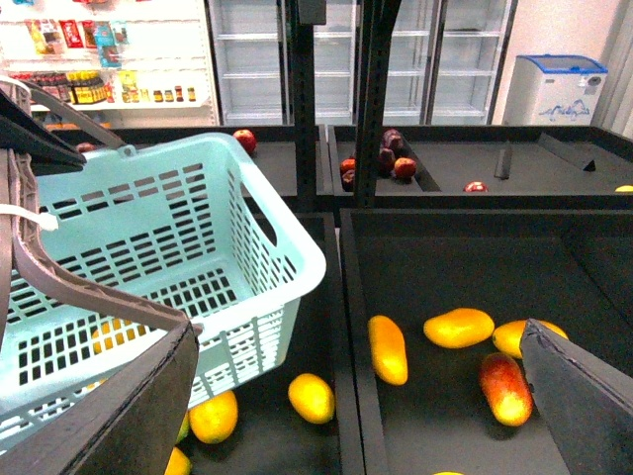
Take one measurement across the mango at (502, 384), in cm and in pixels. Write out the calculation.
Physical size ≈ 10.8 cm
Opposite edges: (489, 354), (521, 425)
Size in pixels = √((521 - 489)² + (425 - 354)²) = 78 px
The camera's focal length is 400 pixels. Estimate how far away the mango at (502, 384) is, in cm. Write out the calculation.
Depth = focal length · physical size / size in pixels = 400 · 10.8 / 78 = 55.4 cm
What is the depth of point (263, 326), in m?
0.359
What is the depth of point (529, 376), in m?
0.095
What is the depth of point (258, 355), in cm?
40.1
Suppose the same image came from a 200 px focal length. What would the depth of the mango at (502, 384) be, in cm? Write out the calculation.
Depth = focal length · physical size / size in pixels = 200 · 10.8 / 78 = 27.7 cm
